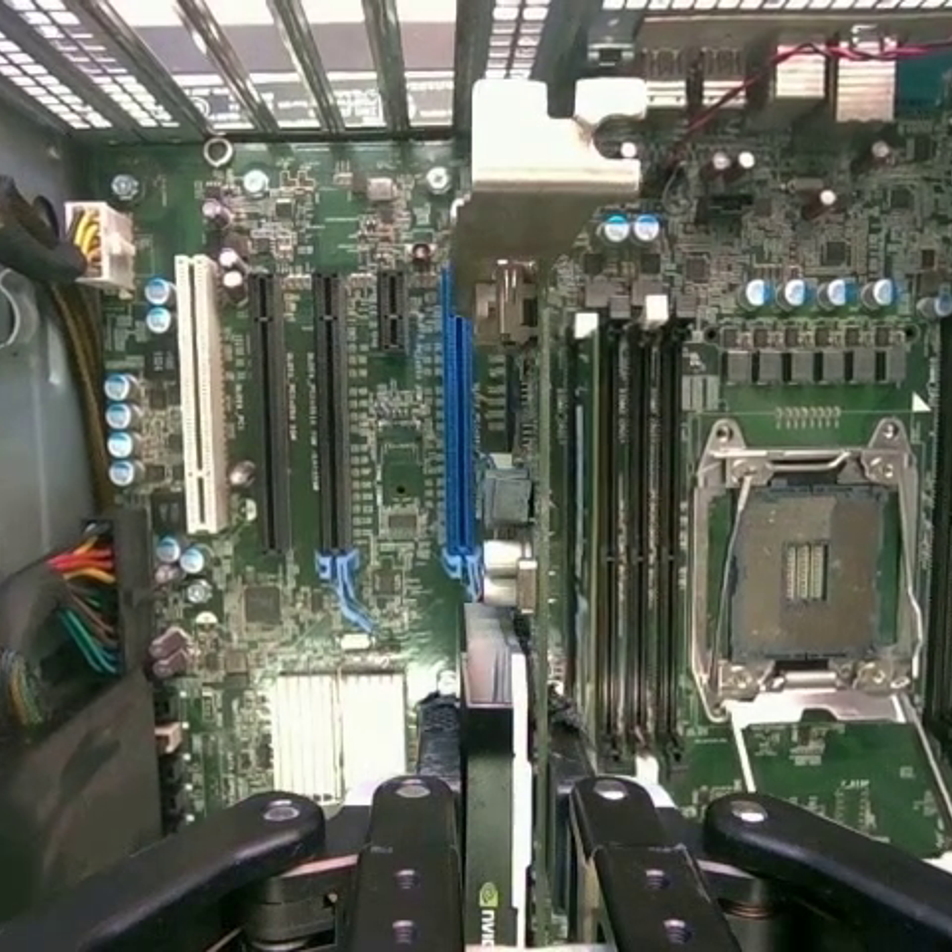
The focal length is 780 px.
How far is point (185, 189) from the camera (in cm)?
24.8
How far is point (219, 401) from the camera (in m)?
0.251
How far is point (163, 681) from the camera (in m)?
0.263
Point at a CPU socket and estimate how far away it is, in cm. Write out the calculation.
Position in the image: (802, 534)
Opposite edges: (804, 450), (806, 688)
Size in pixels = sqrt((806 - 804)^2 + (688 - 450)^2) = 238 px
Actual size: about 8.0 cm
Distance from the camera = focal length * actual size / size in pixels = 780 * 8.0 / 238 = 26.2 cm
